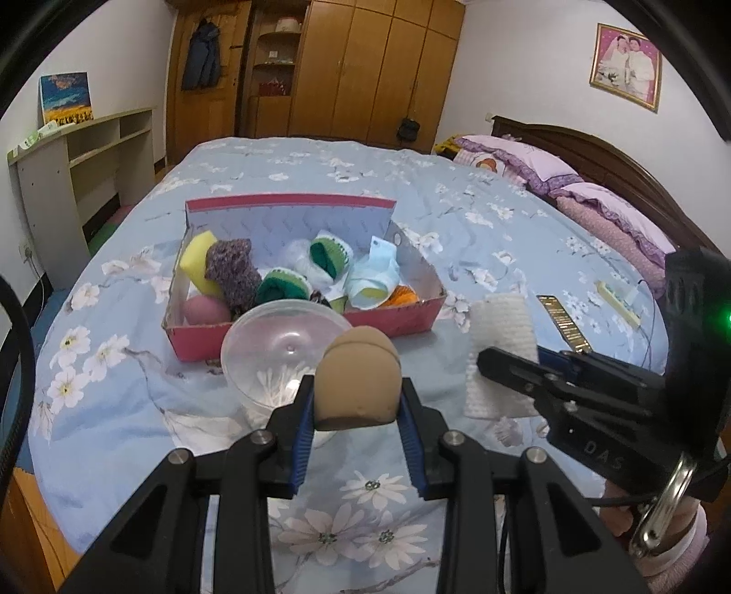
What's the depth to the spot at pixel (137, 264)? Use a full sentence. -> The depth of the spot at pixel (137, 264) is 0.305 m.
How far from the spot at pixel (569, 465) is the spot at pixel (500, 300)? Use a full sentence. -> The spot at pixel (500, 300) and the spot at pixel (569, 465) are 0.230 m apart.
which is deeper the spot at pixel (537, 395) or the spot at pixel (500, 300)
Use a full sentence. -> Of the spot at pixel (537, 395) and the spot at pixel (500, 300), the more distant from the viewpoint is the spot at pixel (500, 300).
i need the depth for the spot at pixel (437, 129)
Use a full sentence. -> The spot at pixel (437, 129) is at a depth of 2.592 m.
